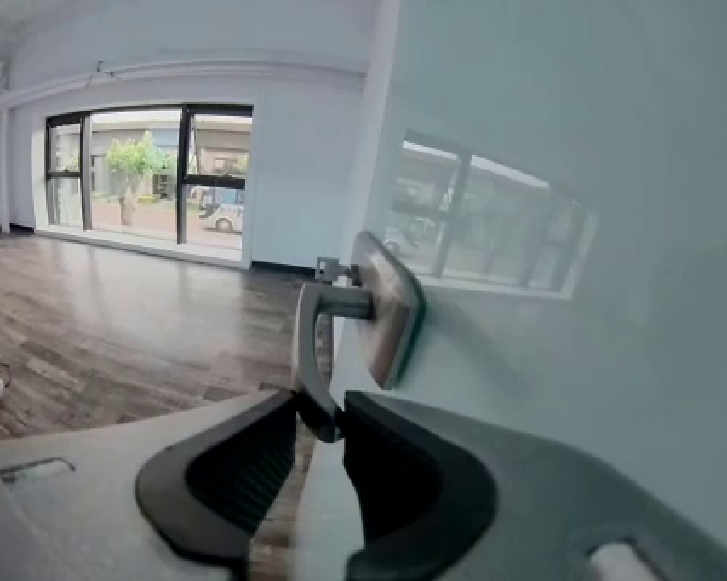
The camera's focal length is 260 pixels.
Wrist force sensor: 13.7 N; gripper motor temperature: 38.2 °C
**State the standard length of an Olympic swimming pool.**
50 metres

**Which sits in front relative to the camera, the brown wood-plank floor @ x=111, y=321 or the surface at x=225, y=108? Answer in a sentence.**
The brown wood-plank floor @ x=111, y=321 is in front.

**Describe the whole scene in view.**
A gripper with black ridged fingers is positioned around a metal lever handle on a glossy, reflective panel. Beyond it is a bare room with a wood-plank floor and pale walls. A wide window looks out on greenery, a building and a parked vehicle.

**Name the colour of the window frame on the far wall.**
Black

**Which lies at a shorter distance from the camera: the surface at x=171, y=86 or the surface at x=157, y=57? Tell me briefly.**
Looks like the surface at x=157, y=57.

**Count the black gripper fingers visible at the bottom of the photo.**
There are two black gripper fingers.

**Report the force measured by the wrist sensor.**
The wrist sensor measures a force of 13.7 N.

